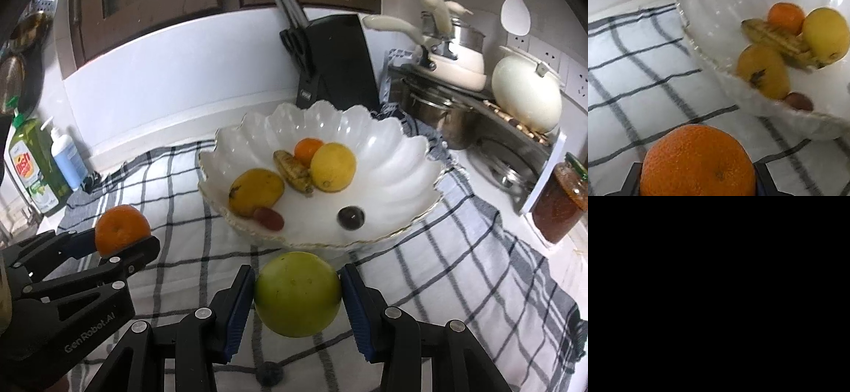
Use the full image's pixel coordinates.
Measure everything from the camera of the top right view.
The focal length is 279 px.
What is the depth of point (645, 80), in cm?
28.2
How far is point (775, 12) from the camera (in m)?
0.295
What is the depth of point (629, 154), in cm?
22.2
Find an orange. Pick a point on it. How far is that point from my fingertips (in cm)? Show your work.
Where the fingertips would meet: pixel (698, 171), depth ≈ 13.1 cm
Orange: pixel (698, 183), depth ≈ 9.1 cm
Forward = object depth − fingertip depth = 9.1 − 13.1 = -4.0 cm
Right of the fingertips ≈ 0.0 cm
Down from the fingertips ≈ -0.6 cm
Distance = √(forward² + right² + down²) = √((-4.0)² + 0.0² + (-0.6)²) = 4.0 cm
